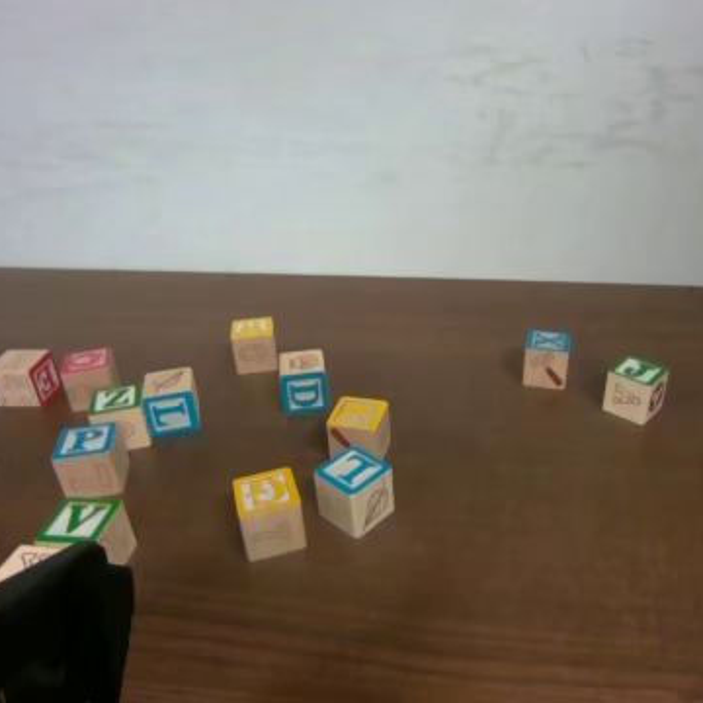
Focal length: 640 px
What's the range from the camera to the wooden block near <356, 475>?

334 millimeters.

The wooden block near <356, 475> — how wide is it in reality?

46 millimeters.

